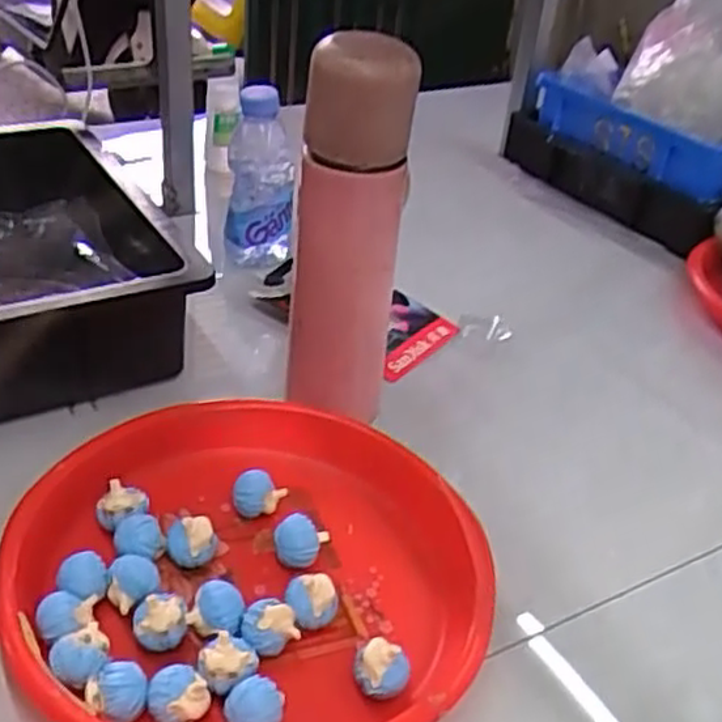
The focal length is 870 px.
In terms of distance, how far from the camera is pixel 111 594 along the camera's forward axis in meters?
0.452

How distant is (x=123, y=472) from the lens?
527mm

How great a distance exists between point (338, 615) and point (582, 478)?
0.703 feet

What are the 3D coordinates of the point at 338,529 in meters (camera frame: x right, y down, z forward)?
(-0.014, 0.101, 0.525)

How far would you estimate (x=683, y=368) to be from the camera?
73.6cm

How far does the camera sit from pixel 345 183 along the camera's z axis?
0.498 m

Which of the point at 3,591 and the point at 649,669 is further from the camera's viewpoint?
the point at 649,669

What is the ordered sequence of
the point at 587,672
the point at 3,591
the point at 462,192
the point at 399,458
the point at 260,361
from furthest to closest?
1. the point at 462,192
2. the point at 260,361
3. the point at 399,458
4. the point at 587,672
5. the point at 3,591

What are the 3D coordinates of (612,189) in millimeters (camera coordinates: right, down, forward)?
(263, -180, 919)

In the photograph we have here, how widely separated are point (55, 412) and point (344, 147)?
0.272 meters

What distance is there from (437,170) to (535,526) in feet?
1.786

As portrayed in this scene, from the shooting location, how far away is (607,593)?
1.685ft

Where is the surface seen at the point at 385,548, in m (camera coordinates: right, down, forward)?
(0.014, 0.109, 0.507)

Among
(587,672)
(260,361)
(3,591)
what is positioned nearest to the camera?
(3,591)

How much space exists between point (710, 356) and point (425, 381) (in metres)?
0.268

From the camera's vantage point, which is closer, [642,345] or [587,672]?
[587,672]

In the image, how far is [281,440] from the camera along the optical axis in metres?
0.569

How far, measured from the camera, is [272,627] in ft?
1.427

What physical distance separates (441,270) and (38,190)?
0.370 m

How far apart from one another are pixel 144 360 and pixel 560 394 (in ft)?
1.024

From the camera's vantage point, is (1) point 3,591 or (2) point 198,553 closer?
(1) point 3,591

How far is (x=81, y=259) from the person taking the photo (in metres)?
0.686

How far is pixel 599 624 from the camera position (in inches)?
19.39
